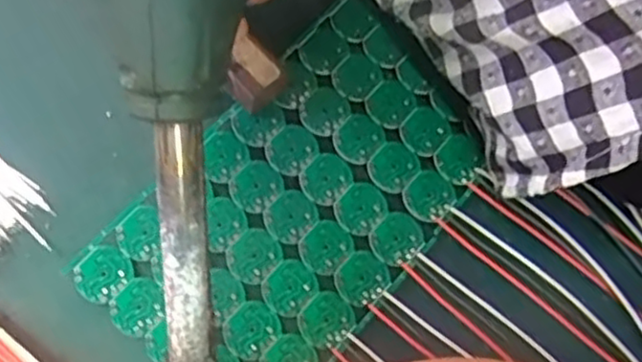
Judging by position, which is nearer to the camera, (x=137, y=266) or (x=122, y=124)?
(x=137, y=266)

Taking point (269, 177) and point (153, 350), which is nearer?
point (153, 350)

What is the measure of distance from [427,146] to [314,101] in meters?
0.05

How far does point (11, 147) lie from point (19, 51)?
0.147ft

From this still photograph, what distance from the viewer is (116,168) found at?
0.901 ft

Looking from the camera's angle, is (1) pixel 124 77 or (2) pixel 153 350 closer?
(1) pixel 124 77

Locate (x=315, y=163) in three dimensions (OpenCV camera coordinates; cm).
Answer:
(-0.3, -0.7, 28.2)

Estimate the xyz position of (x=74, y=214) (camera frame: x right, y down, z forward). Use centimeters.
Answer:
(-9.8, 1.3, 26.4)

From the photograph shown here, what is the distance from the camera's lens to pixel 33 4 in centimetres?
29.5

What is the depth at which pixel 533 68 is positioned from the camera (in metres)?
0.23

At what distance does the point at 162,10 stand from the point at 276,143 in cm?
11.3

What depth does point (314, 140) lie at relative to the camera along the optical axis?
287mm

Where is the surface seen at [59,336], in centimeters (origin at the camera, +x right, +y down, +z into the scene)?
(-9.7, 5.7, 24.3)

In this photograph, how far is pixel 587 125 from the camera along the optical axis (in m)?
0.22

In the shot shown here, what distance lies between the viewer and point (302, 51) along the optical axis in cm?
29.9

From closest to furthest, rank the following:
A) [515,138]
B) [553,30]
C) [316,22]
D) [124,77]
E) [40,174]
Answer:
1. [124,77]
2. [553,30]
3. [515,138]
4. [40,174]
5. [316,22]

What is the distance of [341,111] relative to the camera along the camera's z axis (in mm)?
292

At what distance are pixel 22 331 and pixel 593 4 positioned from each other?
0.22 m

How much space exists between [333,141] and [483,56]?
7.2 cm

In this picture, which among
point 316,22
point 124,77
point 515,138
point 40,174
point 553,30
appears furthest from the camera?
point 316,22

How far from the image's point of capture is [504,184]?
0.27 metres

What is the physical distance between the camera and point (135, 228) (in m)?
0.26
